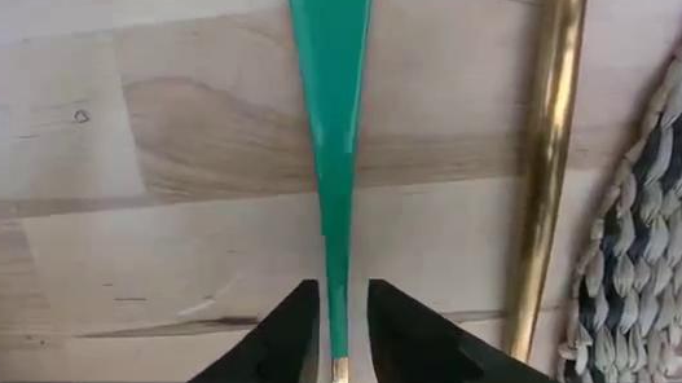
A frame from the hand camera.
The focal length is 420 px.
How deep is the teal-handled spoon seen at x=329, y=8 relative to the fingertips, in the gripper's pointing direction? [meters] 0.006 meters in the pointing direction.
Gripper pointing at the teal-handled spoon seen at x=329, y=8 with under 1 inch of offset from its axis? nope
